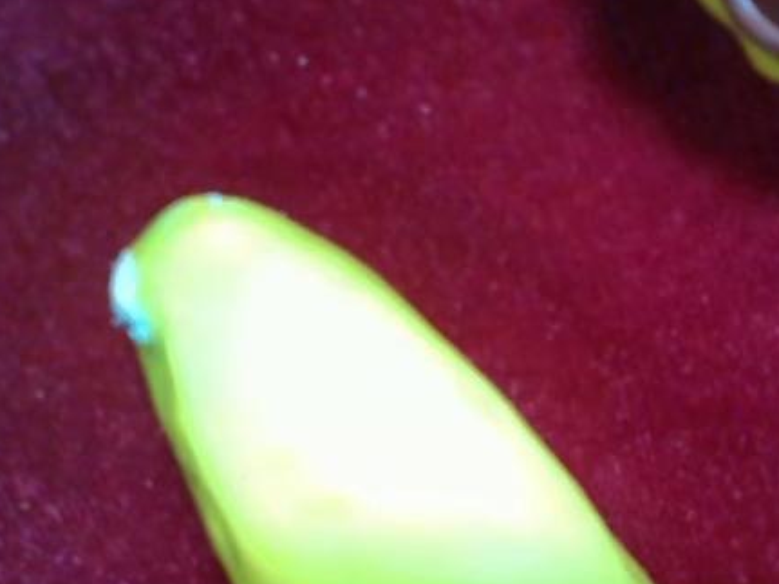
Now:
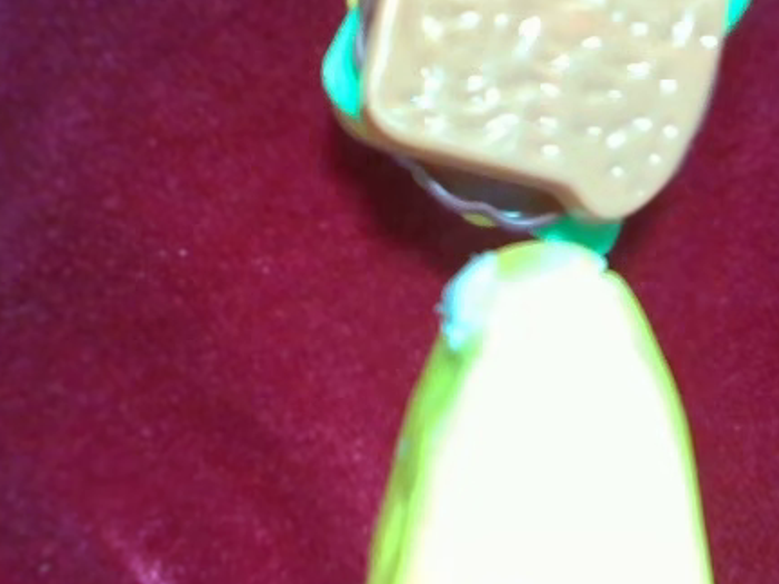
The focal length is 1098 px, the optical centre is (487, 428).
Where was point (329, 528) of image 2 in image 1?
hidden
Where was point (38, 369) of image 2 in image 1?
[63, 215]
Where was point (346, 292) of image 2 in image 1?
[543, 159]
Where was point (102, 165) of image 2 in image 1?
out of view
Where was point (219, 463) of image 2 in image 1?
hidden
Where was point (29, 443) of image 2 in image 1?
[38, 329]
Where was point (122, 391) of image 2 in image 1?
hidden
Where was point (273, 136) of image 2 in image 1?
out of view
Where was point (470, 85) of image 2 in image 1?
out of view
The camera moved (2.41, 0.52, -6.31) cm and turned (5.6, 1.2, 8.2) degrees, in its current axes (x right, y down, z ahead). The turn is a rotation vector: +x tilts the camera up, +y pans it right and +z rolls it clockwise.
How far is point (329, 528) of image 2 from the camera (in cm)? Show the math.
In image 1: hidden, so can't triangulate
Depth: about 19.0 cm
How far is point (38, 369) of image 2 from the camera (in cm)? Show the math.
In image 1: (63, 215)
Lens distortion: small
Corrected for the turn = (63, 215) rotated by (-5.6, -1.2, -8.2) degrees = (23, 387)
Shift in y = 387 - 369 = 18 px
Pixels from centre = 387 - 428 = -41 px
Depth = (focal length * move down - pixels from centre * move ahead) / shift = (1098 * 0.52 - (-41) * (-6.31)) / 18 = (570.96 - 258.71) / 18 = 312.25 / 18 = 17.3 cm
